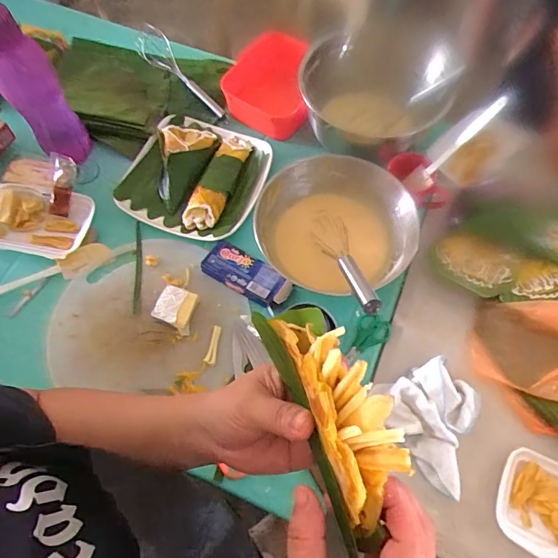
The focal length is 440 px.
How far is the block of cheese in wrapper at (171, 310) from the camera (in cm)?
68.2
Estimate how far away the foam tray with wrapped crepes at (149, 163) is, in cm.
81.4
